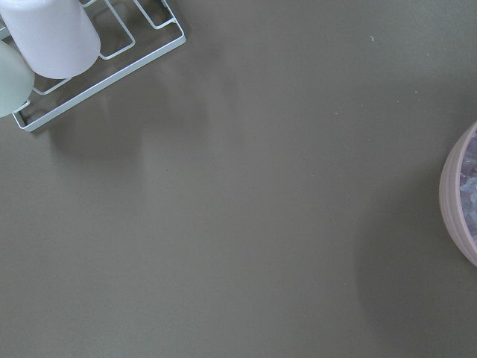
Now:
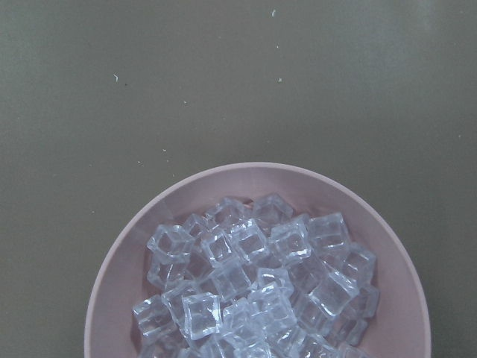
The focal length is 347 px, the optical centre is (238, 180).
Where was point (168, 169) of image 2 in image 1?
[418, 106]
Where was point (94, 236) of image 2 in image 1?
[370, 157]
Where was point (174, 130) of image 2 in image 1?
[419, 76]
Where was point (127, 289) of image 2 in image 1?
[443, 180]
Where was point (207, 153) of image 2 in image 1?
[447, 92]
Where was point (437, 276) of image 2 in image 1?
out of view
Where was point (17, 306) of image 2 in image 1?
[321, 209]
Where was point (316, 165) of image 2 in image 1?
out of view
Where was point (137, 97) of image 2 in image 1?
[388, 52]
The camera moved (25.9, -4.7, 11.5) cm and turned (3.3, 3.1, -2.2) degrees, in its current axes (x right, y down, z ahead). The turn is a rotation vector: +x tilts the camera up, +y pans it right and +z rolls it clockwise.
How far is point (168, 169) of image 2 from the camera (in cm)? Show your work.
In image 1: (418, 106)
Lens distortion: small
With the camera's turn undone = (418, 106) rotated by (-3.3, -3.1, 2.2) degrees = (395, 135)
Disparity in x = 395 - 168 = 227 px
Pixels from centre = 395 - 238 = 157 px
Depth = (focal length · move right - pixels from centre · move ahead) / disparity = (347 · 25.9 - 157 · 11.5) / 227 = (8987.3 - 1805.5) / 227 = 7181.8 / 227 = 31.6 cm
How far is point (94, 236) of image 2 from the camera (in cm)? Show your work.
In image 1: (370, 157)
Lens distortion: small
With the camera's turn undone = (370, 157) rotated by (-3.3, -3.1, 2.2) degrees = (349, 182)
Disparity in x = 349 - 94 = 255 px
Pixels from centre = 349 - 238 = 111 px
Depth = (focal length · move right - pixels from centre · move ahead) / disparity = (347 · 25.9 - 111 · 11.5) / 255 = (8987.3 - 1276.5) / 255 = 7710.8 / 255 = 30.2 cm
